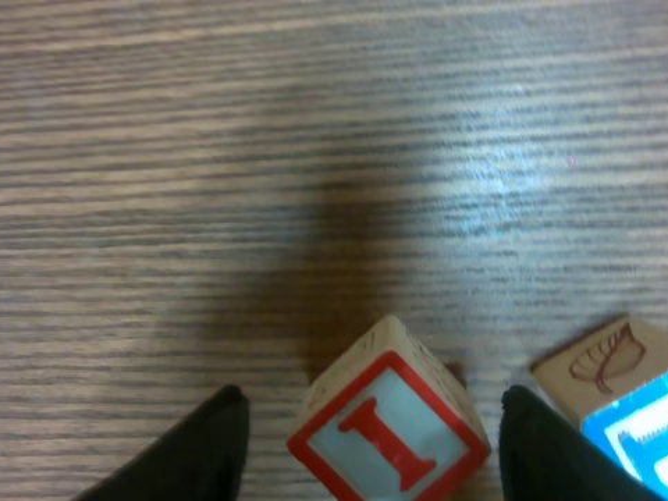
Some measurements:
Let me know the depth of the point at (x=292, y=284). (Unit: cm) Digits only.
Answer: 11.9
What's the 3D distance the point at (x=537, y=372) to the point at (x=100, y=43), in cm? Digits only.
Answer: 14.0
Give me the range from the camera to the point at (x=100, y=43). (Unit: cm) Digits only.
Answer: 12.2
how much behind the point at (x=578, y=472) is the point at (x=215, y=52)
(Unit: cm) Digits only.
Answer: 5.8
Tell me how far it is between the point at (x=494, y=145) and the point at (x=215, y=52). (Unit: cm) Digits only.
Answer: 7.5
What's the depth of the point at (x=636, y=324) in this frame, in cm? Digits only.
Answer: 10.0
